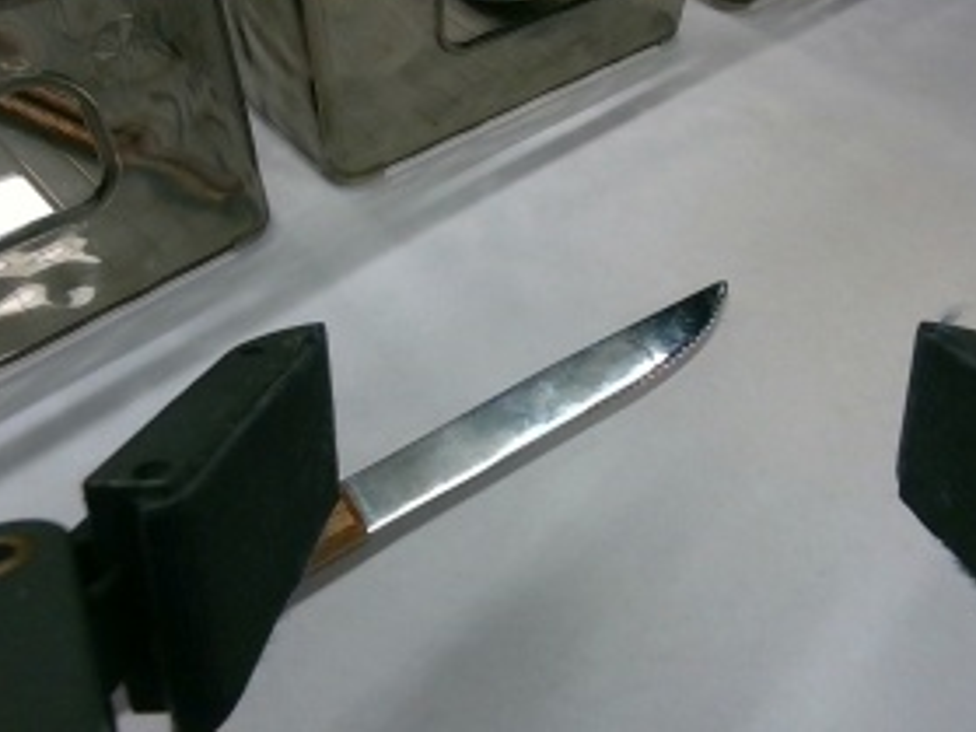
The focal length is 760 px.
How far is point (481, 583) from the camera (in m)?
0.144
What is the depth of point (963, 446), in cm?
8.5
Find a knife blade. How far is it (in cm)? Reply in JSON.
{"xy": [442, 464], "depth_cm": 15.7}
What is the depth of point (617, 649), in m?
0.139
